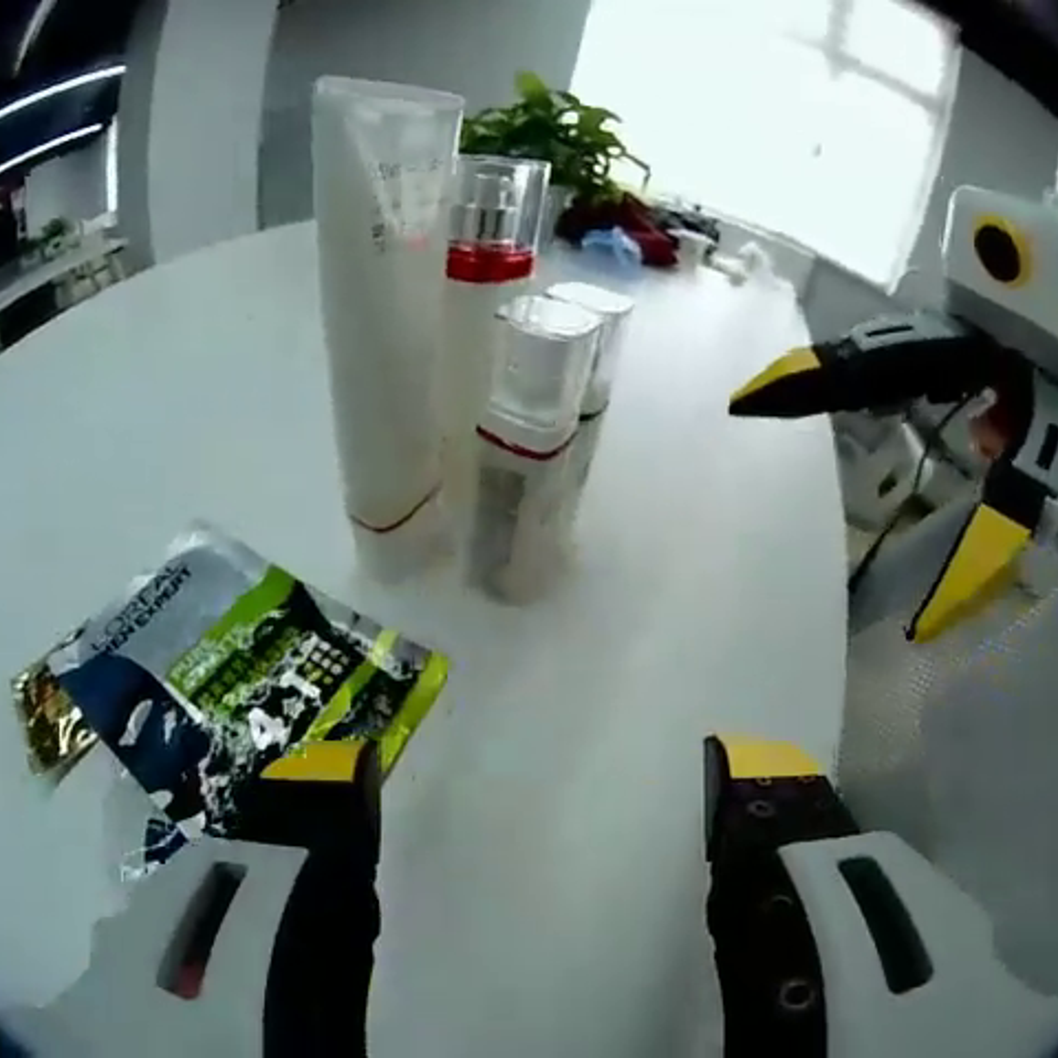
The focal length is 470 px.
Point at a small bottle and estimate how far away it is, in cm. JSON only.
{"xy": [530, 419], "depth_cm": 13.4}
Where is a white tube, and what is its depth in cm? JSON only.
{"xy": [382, 232], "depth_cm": 9.7}
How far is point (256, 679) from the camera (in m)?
0.15
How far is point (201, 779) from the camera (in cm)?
11.8
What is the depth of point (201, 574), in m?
0.18
